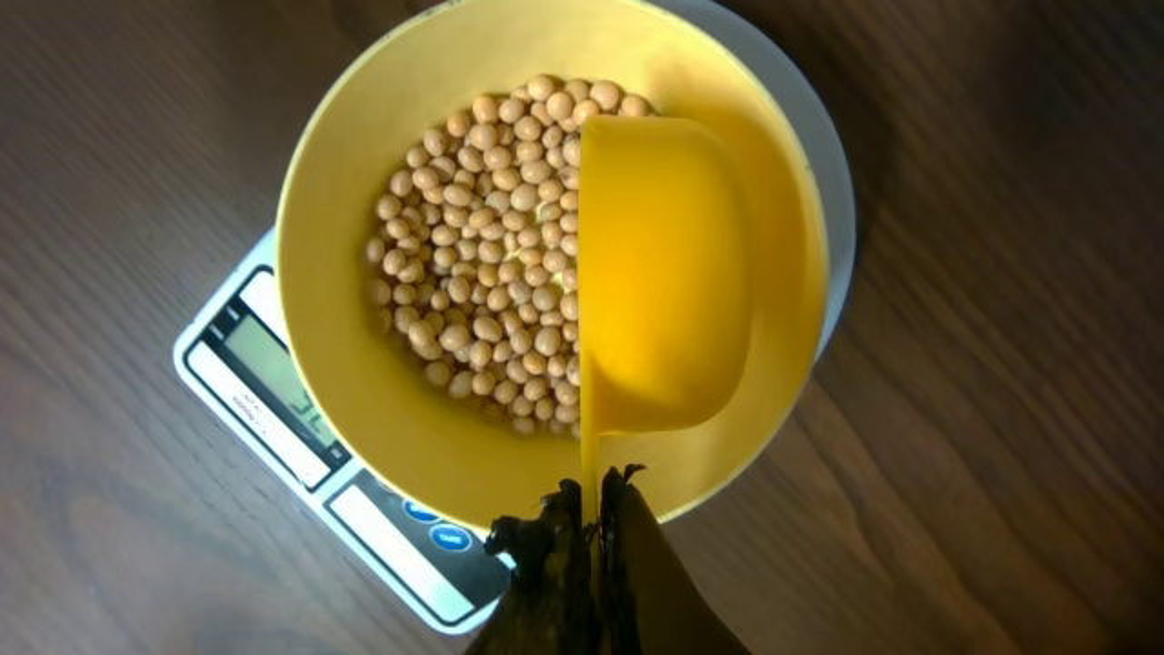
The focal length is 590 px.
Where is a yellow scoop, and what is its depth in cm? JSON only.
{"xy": [664, 299], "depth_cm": 9.2}
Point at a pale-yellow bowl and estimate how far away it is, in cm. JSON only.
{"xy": [470, 48], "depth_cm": 13.1}
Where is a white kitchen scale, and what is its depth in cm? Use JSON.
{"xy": [422, 552], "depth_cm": 21.6}
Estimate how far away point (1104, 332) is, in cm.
20.0
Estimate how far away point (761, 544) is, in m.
0.22
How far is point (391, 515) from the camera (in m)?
0.21
